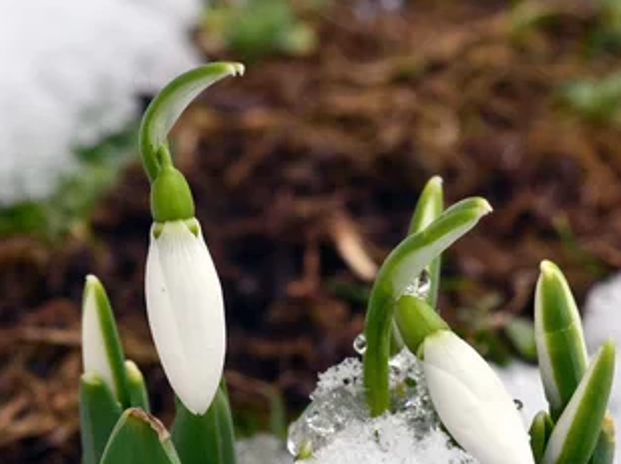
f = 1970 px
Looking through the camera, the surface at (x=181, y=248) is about 23.4 centimetres away.
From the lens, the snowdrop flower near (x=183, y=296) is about 23.4 centimetres away.
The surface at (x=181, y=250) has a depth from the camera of 23.4 centimetres.
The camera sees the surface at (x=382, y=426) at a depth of 24.5 centimetres.
